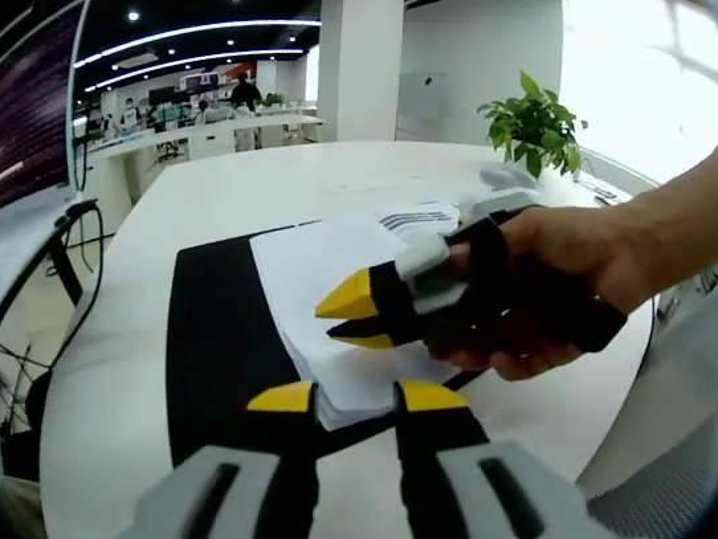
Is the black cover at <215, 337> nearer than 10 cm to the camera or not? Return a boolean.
false
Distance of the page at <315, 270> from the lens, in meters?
about 0.32 m
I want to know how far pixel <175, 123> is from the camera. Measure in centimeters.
about 393 cm
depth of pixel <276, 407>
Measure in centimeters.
about 9 cm
